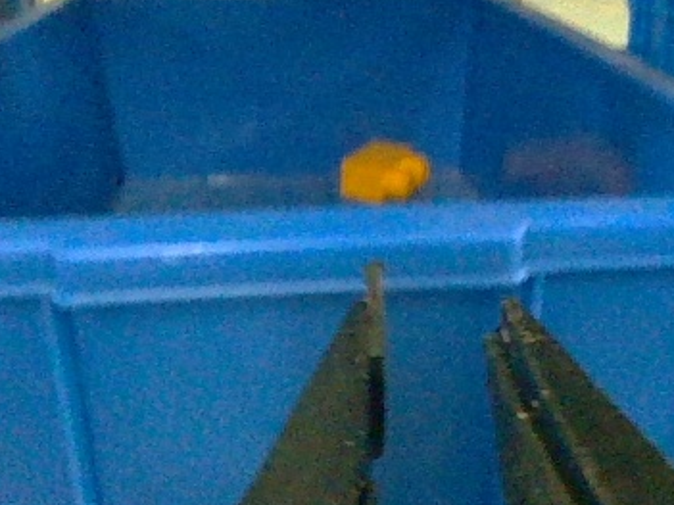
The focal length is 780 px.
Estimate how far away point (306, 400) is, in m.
0.080
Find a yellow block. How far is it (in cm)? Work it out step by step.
Location: (385, 169)
Endpoints: (340, 172), (431, 172)
Apparent size = 431 - 340 = 91 px
Physical size ≈ 7.5 cm
Depth = focal length * physical size / apparent size = 780 * 7.5 / 91 = 64.3 cm
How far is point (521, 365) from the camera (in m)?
0.087
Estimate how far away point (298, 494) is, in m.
0.068
